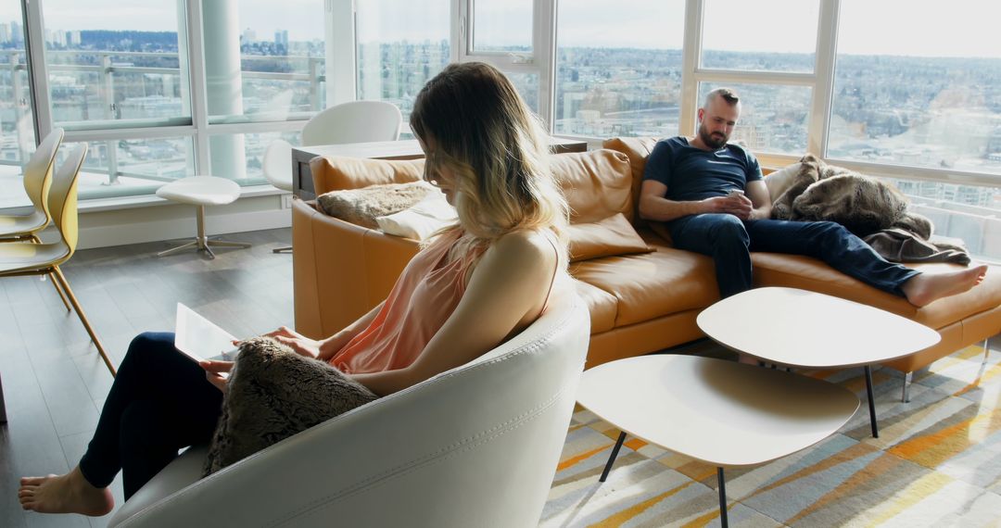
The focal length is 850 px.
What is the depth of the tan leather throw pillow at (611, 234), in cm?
343.6
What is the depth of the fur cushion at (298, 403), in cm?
120.9
